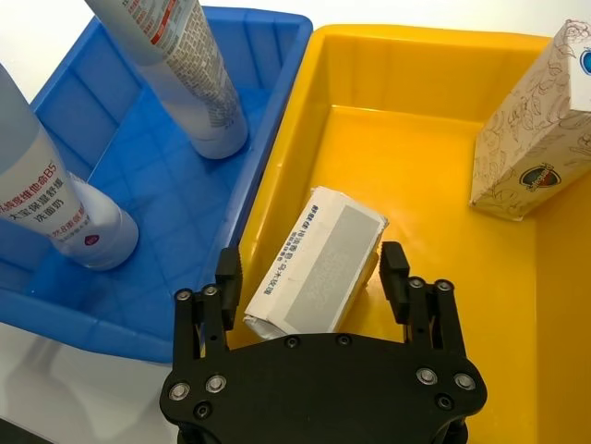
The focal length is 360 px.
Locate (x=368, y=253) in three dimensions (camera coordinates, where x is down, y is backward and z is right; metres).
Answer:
(0.012, -0.138, 0.027)

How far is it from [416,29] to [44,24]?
414mm

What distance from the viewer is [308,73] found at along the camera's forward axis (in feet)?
0.759

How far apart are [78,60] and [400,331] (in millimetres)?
301

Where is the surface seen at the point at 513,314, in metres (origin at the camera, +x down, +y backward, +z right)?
(0.055, -0.213, 0.128)

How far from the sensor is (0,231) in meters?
0.238

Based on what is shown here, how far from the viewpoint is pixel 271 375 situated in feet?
0.363

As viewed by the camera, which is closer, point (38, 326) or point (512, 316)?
point (38, 326)

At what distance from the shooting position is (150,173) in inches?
11.71

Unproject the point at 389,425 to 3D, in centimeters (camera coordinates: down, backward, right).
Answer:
(5.3, -9.4, 2.4)

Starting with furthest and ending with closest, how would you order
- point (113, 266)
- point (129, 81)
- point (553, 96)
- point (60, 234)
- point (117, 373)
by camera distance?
point (129, 81) > point (113, 266) > point (117, 373) > point (60, 234) > point (553, 96)

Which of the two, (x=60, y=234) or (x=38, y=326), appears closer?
(x=38, y=326)

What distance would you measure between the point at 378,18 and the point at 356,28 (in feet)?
0.444

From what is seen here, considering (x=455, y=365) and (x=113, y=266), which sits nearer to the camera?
(x=455, y=365)

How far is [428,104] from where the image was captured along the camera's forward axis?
269 millimetres

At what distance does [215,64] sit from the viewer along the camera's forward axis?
0.223 meters

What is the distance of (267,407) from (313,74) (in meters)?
0.197

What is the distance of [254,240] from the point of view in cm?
18.6

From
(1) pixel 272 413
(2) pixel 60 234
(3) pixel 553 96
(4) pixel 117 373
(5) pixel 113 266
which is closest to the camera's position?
(1) pixel 272 413

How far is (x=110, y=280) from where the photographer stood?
26.1 cm

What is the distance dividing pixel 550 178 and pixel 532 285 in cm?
6.8

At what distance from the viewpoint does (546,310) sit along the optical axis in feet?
0.665

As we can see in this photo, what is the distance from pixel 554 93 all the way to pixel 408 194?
0.342 feet
